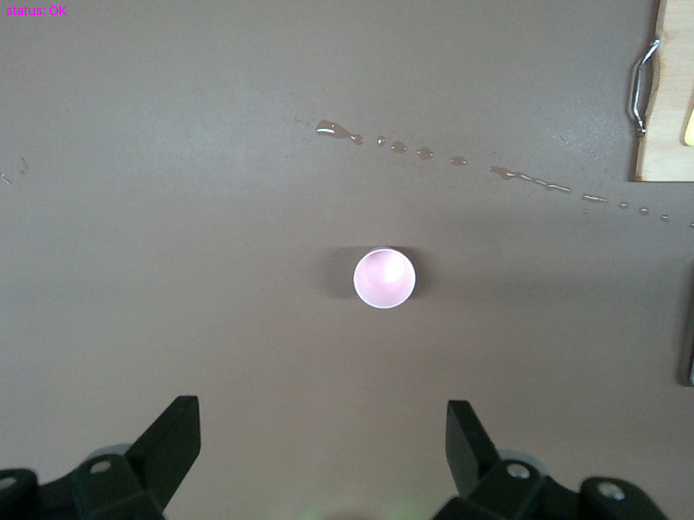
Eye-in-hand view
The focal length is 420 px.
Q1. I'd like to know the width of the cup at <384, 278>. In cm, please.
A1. 8.5cm

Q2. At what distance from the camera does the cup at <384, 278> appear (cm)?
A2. 60.0cm

